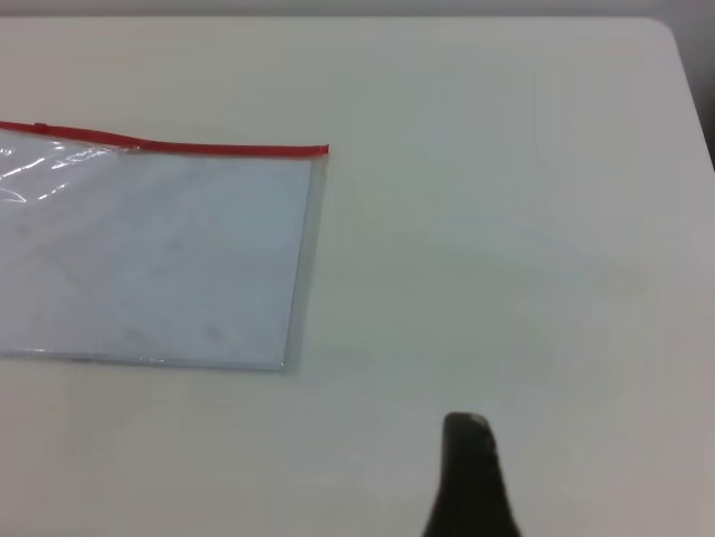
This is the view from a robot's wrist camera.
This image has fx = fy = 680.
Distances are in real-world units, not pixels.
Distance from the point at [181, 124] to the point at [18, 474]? Just about 35.4cm.
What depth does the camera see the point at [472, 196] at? Looks like 61.9cm.
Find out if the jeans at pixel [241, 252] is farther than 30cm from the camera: I can't tell, because I don't see any jeans.
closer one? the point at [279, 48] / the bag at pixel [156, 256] The bag at pixel [156, 256] sits closer.
